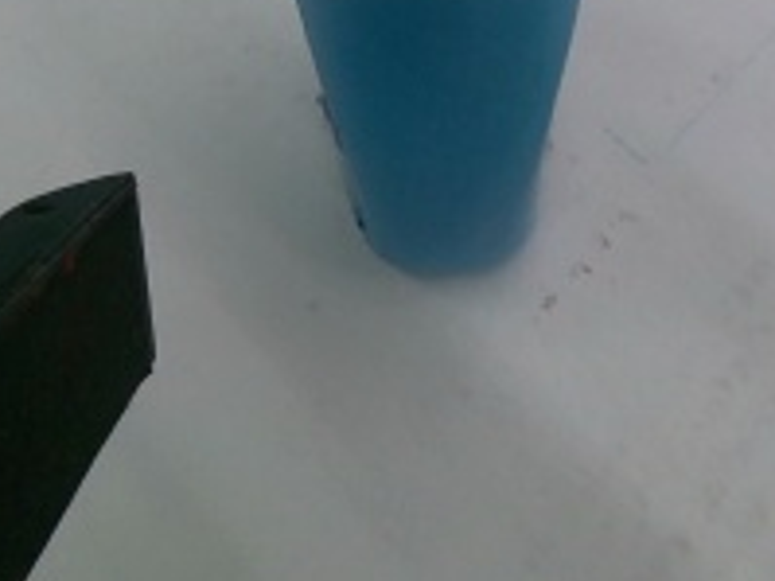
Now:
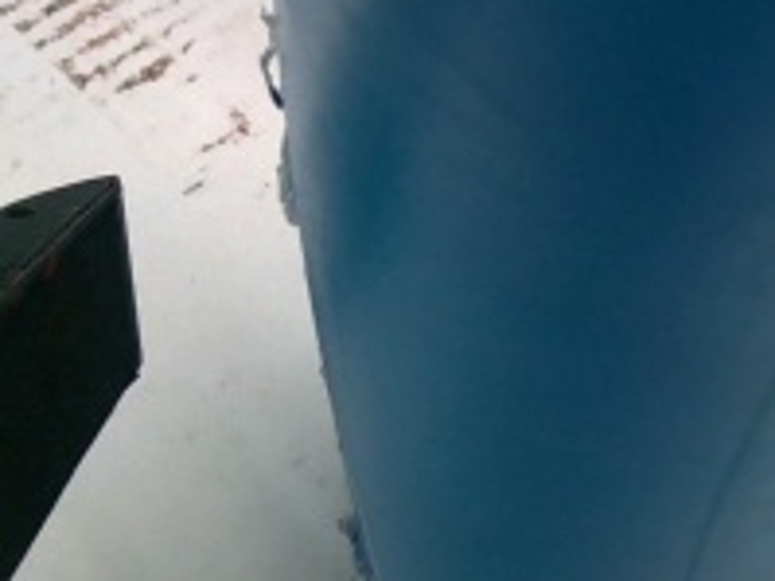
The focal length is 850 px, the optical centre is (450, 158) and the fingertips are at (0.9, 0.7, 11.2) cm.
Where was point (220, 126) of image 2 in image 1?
out of view
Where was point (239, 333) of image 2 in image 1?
[257, 16]
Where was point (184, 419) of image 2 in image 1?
[222, 69]
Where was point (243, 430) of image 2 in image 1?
[264, 78]
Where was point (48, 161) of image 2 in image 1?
out of view
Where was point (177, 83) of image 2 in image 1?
out of view
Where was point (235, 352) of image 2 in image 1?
[255, 29]
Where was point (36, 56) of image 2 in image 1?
out of view
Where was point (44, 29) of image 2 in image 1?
out of view
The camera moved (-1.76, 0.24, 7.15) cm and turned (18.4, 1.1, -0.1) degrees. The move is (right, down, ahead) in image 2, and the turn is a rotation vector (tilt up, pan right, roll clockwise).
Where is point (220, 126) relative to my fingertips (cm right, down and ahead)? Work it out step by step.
Match in image 1: out of view, so can't triangulate
Depth by eye ≈ 20.8 cm
Right of the camera = (x − centre x) × depth ÷ focal length = (220 − 450) × 20.8 ÷ 850 = -5.6 cm
Down from the camera = (y − centre y) × depth ÷ focal length = (126 − 158) × 20.8 ÷ 850 = -0.8 cm
Offset = (right, down, depth) − fingertips = (-5.6, -0.8, 20.8) − (0.9, 0.7, 11.2) = (-6.5, -1.5, 9.6) cm
Between the fingers? no
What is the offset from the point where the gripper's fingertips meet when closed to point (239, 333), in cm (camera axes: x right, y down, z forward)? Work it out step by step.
Match in image 1: (257, 16)
Lens distortion: small
Corrected for the turn = (257, 16) rotated by (-18.4, -1.1, 0.1) degrees = (240, 291)
Parallax in y = 291 − 333 = -42 px
Pixels from centre = 291 − 158 = 133 px
Depth = (focal length × move down − pixels from centre × move ahead) ÷ parallax = (850 × 0.24 − 133 × 7.15) ÷ (-42) = (204 − 950.95) ÷ (-42) = -746.95 ÷ (-42) = 17.8 cm
Right of the camera = (x − centre x) × depth ÷ focal length = (239 − 450) × 17.8 ÷ 850 = -4.4 cm
Down from the camera = (y − centre y) × depth ÷ focal length = (333 − 158) × 17.8 ÷ 850 = 3.7 cm
Offset = (right, down, depth) − fingertips = (-4.4, 3.7, 17.8) − (0.9, 0.7, 11.2) = (-5.3, 3.0, 6.6) cm
Between the fingers? no
